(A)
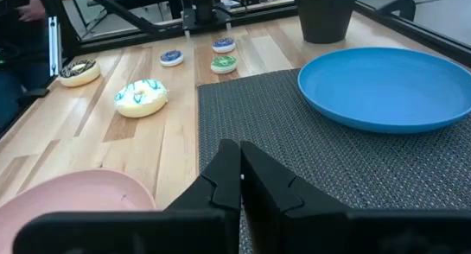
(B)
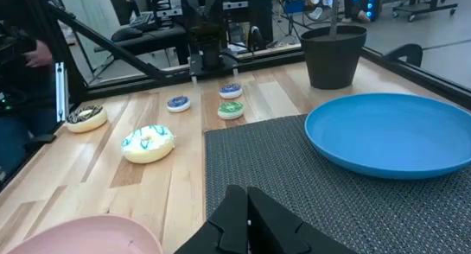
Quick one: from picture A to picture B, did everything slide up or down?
down
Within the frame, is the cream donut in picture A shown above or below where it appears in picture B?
above
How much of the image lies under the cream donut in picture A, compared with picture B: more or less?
more
